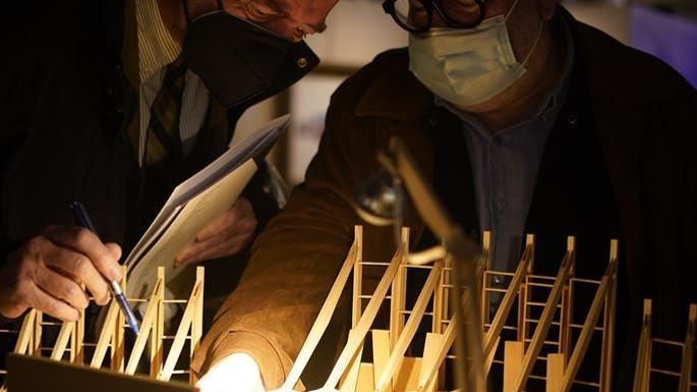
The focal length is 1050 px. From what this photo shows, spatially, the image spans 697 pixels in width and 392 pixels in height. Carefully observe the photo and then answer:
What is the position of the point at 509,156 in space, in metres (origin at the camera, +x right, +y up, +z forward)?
(0.27, 0.07, 1.75)

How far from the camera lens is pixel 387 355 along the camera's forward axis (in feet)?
4.23

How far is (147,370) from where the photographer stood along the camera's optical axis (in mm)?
1856

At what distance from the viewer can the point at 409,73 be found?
1.81m

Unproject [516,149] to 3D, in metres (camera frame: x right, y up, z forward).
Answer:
(0.28, 0.08, 1.75)

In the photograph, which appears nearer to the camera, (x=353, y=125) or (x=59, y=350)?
(x=59, y=350)

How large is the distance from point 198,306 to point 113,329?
11 cm

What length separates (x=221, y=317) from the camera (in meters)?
1.47

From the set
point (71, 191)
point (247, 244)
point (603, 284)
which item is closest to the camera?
point (603, 284)

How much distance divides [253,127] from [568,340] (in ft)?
15.4

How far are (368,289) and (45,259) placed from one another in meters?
0.63

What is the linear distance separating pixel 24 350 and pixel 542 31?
0.99 meters

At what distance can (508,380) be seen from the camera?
1.21 meters

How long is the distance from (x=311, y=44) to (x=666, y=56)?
6.68 feet

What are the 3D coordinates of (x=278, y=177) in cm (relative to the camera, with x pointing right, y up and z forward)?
(-15, 4, 223)

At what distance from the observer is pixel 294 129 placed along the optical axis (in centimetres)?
612

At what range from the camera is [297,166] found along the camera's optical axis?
6088mm

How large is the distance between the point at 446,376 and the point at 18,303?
2.27ft

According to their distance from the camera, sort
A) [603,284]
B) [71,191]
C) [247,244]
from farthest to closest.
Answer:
[247,244]
[71,191]
[603,284]

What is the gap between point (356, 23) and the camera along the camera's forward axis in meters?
5.96

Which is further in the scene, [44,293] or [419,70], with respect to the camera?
[419,70]

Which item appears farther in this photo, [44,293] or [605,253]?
[605,253]

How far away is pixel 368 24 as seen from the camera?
5999 mm
